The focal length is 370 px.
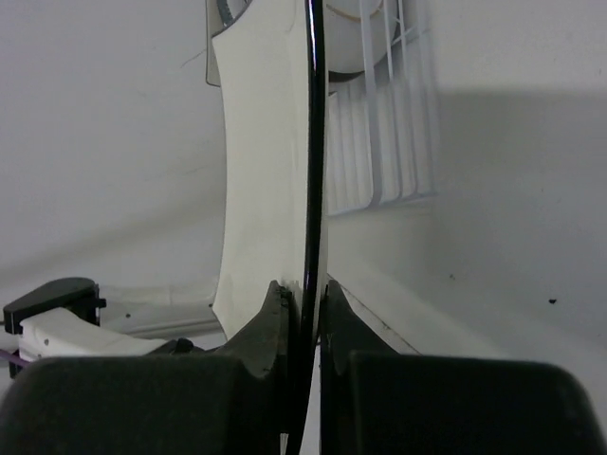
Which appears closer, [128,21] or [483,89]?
[483,89]

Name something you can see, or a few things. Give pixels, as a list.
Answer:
- dish rack (379, 142)

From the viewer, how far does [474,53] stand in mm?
376

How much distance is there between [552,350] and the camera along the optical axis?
32.1cm

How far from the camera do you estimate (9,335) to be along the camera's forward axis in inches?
17.33

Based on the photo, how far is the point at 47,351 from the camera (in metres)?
0.403

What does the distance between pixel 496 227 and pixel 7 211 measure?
874mm

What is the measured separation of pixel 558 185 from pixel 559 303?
0.330 feet

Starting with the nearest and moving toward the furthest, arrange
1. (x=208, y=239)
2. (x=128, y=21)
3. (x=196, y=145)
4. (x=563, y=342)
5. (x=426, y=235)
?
(x=563, y=342), (x=426, y=235), (x=128, y=21), (x=196, y=145), (x=208, y=239)

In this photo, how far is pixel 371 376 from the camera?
0.114 feet

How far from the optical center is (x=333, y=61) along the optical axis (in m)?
0.390

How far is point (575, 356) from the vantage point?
0.305 metres

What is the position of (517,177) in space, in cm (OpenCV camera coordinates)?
(19.4, -4.8, 34.3)

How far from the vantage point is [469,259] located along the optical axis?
15.50 inches

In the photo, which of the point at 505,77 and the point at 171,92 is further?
the point at 171,92

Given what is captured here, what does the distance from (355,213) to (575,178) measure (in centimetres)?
31.1

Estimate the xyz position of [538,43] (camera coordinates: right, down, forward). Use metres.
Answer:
(0.200, -0.162, 0.320)

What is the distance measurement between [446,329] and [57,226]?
0.790 meters
